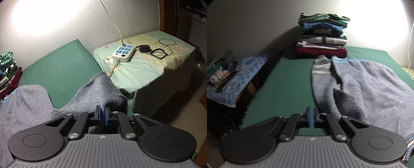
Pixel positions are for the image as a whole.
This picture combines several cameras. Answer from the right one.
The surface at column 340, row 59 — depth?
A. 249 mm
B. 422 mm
B
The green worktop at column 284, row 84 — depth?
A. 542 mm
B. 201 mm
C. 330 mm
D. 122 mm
C
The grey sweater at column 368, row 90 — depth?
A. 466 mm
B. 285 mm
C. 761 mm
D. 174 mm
B
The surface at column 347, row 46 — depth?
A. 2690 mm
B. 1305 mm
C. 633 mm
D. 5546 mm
C
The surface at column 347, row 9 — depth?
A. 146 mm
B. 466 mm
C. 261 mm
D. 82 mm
B
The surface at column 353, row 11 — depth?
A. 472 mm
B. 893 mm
A
